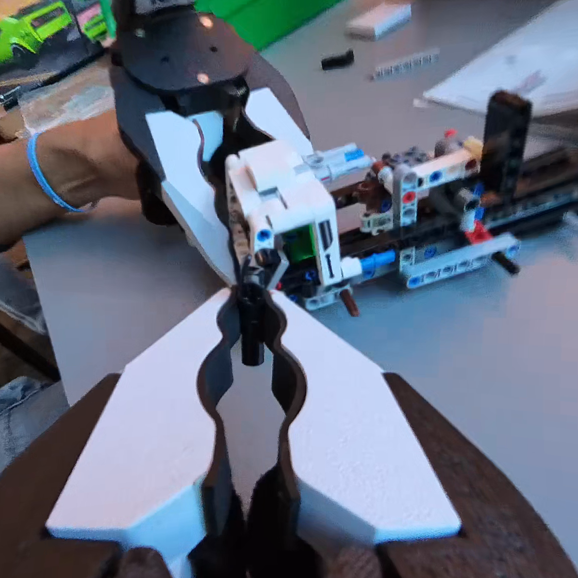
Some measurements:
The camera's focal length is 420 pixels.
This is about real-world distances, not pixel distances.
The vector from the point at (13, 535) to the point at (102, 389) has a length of 3.4 cm.
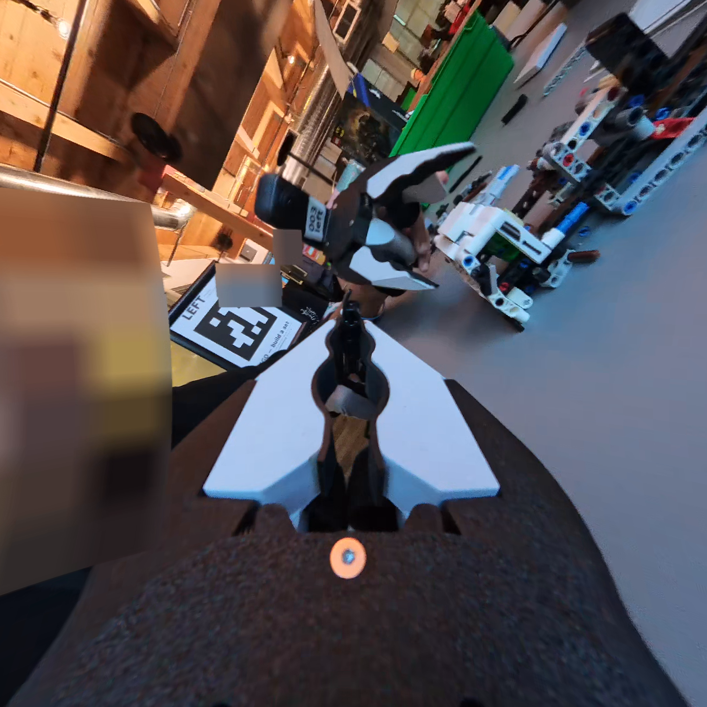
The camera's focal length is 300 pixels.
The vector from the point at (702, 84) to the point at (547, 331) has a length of 13.1 cm.
